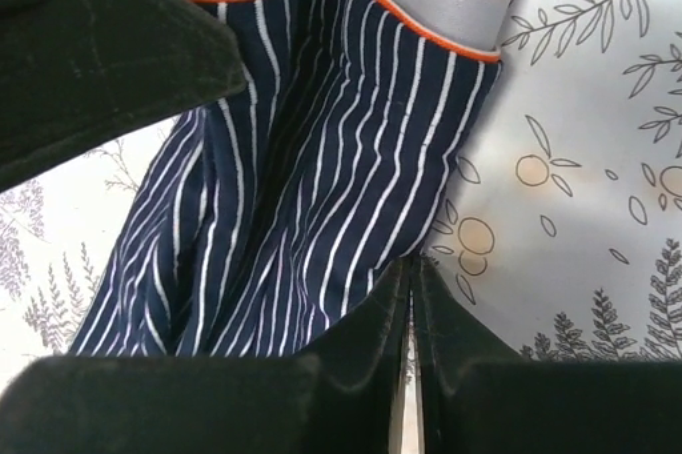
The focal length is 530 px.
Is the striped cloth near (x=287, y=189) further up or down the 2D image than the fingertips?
The striped cloth near (x=287, y=189) is further up in the 2D image.
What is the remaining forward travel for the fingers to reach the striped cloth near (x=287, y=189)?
Around 2.5 centimeters to go.
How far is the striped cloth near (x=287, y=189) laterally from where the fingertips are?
From here, 3.8 centimeters to the left.
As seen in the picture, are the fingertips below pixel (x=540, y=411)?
No.
